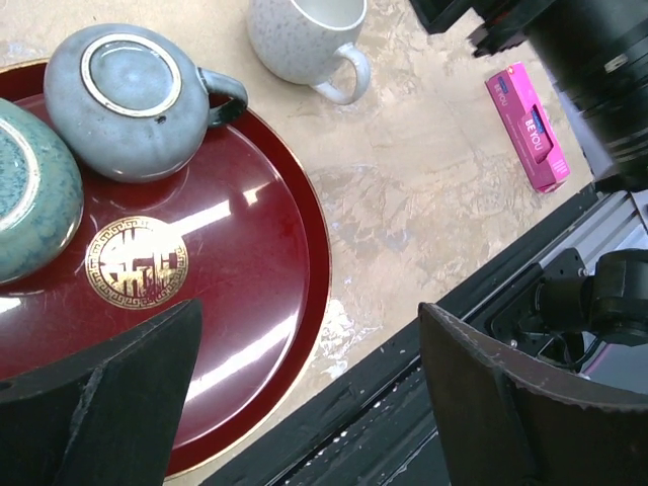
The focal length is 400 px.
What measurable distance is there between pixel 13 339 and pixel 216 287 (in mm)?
134

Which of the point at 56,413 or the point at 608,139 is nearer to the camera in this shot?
the point at 56,413

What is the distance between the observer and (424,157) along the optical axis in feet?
1.47

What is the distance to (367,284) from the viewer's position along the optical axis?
0.39 m

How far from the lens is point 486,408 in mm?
87

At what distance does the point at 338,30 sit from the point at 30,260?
26.4 centimetres

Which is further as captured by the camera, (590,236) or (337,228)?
(590,236)

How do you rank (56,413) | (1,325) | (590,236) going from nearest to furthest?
(56,413) → (1,325) → (590,236)

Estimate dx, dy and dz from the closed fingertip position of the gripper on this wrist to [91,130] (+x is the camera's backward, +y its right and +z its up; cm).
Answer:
(-7.7, -12.9, 9.1)

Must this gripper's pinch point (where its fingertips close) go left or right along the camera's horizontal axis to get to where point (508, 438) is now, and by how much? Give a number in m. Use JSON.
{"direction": "right", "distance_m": 0.043}

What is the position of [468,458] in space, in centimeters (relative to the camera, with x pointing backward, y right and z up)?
(-9.8, 3.5, -5.3)

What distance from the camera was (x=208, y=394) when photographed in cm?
30.1

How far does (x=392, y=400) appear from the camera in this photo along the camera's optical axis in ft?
1.23

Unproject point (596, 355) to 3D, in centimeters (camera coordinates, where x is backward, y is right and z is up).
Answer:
(-51.6, 35.2, -14.5)

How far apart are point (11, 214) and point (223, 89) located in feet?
0.49

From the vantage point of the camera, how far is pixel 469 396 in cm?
9.8

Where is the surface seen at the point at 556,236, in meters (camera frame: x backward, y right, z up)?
(-0.537, 0.309, 0.013)

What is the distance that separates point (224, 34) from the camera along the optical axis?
36.1 cm

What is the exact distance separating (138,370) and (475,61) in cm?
55.4

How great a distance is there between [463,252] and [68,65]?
0.39 m

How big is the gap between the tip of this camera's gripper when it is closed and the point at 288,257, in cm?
20.4

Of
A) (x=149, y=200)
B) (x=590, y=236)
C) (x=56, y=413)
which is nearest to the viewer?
(x=56, y=413)

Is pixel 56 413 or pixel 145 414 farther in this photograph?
pixel 145 414

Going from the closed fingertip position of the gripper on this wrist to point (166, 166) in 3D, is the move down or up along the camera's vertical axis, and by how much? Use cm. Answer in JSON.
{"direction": "up", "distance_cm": 7.7}

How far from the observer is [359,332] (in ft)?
1.23

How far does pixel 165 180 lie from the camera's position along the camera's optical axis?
0.31 meters

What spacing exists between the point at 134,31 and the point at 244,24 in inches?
6.32
